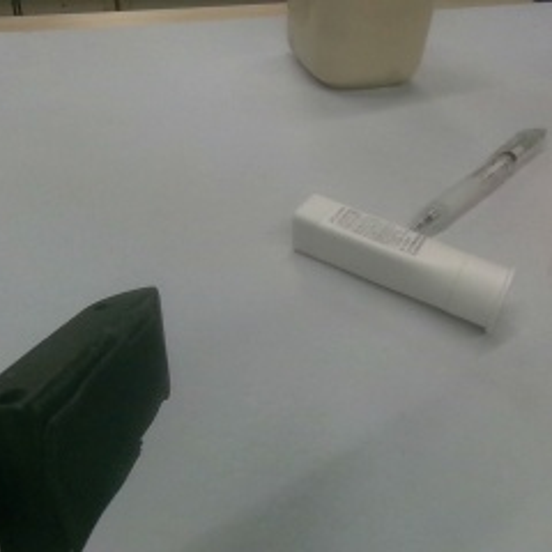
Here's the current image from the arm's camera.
Question: If the camera were centred on the pen at pixel <470, 189> and should pan to centre the white tube at pixel <346, 235>, which pan direction would be an error, left or right?
Answer: right

Question: To set a cup down as far from the pen at pixel <470, 189> as possible, which side of the image should it go on, right or left?
Answer: left

